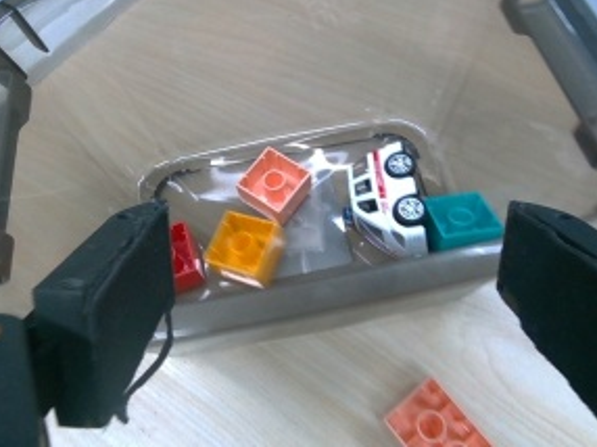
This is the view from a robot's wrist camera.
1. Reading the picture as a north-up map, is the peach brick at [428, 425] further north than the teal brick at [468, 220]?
No.
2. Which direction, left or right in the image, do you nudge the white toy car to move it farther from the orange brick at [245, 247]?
Right.
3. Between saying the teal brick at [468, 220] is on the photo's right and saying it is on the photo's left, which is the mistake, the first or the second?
The second.
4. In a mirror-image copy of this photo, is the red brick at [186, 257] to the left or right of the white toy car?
Right.
